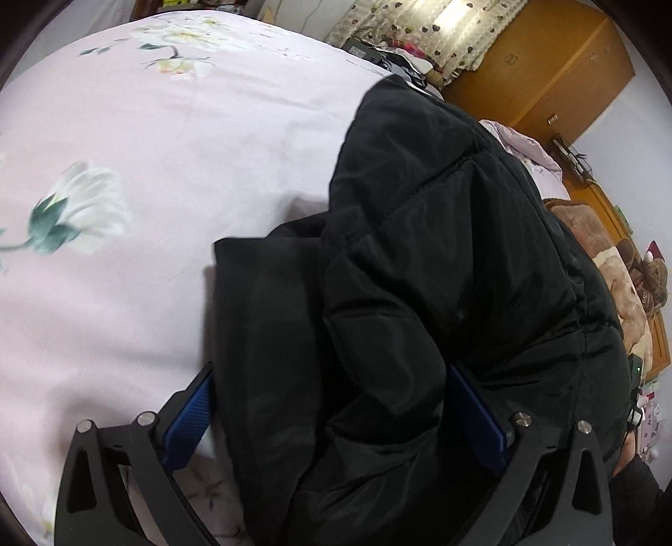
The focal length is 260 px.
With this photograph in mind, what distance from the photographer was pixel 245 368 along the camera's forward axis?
0.277 ft

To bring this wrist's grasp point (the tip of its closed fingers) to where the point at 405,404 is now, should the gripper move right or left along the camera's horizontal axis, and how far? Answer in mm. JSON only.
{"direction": "right", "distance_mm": 23}

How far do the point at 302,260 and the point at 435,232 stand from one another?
0.171ft

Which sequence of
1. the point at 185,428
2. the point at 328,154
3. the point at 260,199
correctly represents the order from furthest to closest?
the point at 328,154 > the point at 260,199 > the point at 185,428

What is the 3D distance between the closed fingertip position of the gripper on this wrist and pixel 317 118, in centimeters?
22.8

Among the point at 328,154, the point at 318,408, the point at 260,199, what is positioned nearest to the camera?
the point at 318,408

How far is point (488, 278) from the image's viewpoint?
81mm

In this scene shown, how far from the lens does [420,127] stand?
0.081 meters

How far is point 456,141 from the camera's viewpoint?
8.0cm

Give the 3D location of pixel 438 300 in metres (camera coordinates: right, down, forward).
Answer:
(0.035, 0.004, 0.079)

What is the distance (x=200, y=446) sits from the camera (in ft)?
0.254

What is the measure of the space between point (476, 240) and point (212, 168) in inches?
5.66

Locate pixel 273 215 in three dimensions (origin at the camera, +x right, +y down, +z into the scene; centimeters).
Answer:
(-3.3, -4.1, 14.0)

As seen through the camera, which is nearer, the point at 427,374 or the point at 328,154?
the point at 427,374

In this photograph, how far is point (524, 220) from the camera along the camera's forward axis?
0.077m

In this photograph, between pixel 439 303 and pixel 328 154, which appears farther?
pixel 328 154

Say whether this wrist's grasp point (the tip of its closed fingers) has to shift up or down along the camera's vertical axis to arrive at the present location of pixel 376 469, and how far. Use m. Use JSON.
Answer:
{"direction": "down", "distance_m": 0.022}

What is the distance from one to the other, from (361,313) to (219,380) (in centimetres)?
5.7

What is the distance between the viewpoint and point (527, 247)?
7.7 centimetres

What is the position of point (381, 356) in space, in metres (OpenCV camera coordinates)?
(0.015, 0.020, 0.074)

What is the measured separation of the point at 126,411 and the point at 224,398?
0.041 metres

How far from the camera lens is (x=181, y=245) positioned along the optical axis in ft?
0.339

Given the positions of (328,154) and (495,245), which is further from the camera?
(328,154)

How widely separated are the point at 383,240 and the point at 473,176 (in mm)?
47

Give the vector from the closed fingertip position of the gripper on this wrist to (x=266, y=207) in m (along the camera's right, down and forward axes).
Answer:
(-0.037, -0.081, 0.009)

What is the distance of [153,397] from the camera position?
0.072 metres

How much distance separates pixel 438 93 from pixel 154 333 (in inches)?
72.40
